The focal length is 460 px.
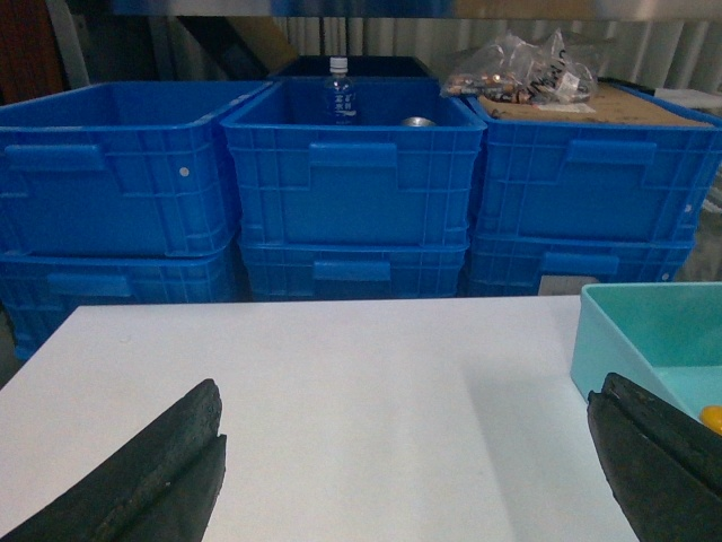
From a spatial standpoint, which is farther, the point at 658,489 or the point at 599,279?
the point at 599,279

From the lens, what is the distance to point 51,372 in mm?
477

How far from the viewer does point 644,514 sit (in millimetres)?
87

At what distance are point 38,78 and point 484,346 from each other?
2.913ft

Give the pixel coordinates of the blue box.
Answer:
(632,328)

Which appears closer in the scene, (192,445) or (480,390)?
(192,445)

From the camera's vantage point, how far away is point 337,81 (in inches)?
32.09

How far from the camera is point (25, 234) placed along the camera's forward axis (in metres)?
0.560

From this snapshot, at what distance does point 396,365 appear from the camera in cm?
48.8

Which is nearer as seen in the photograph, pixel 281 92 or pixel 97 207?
pixel 97 207

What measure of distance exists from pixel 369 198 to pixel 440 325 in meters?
0.182

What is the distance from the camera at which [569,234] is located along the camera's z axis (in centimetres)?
64.4

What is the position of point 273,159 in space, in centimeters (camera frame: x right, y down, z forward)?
(-12.0, -15.0, 55.1)

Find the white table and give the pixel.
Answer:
[340, 385]

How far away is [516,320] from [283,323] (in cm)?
28.2

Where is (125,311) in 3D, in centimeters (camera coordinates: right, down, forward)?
(-30.9, 3.5, 56.9)

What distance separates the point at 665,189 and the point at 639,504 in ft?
2.096

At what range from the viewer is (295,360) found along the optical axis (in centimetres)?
49.4

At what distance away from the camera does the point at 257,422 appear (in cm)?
41.9
